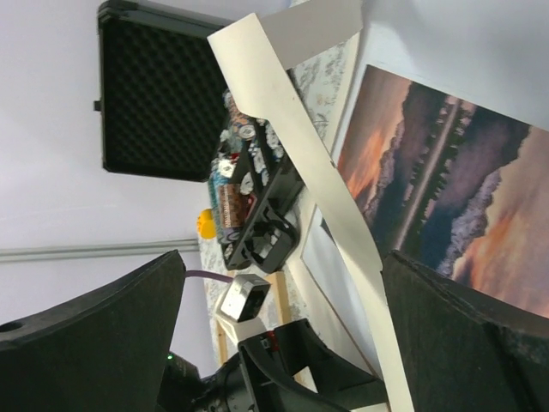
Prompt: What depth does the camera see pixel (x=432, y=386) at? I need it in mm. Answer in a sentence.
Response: In camera coordinates, pixel (x=432, y=386) has a depth of 97 millimetres.

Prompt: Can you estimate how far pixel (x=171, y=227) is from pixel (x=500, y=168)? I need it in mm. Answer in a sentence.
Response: Between pixel (x=500, y=168) and pixel (x=171, y=227), the distance is 955 millimetres.

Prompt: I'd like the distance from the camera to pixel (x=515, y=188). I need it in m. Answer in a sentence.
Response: Looking through the camera, pixel (x=515, y=188) is about 0.244 metres away.

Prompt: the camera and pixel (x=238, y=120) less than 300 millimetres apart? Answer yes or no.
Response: no

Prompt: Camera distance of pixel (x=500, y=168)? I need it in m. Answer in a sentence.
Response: Pixel (x=500, y=168) has a depth from the camera of 0.253 metres.

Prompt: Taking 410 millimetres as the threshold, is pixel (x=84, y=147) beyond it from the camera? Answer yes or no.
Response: yes

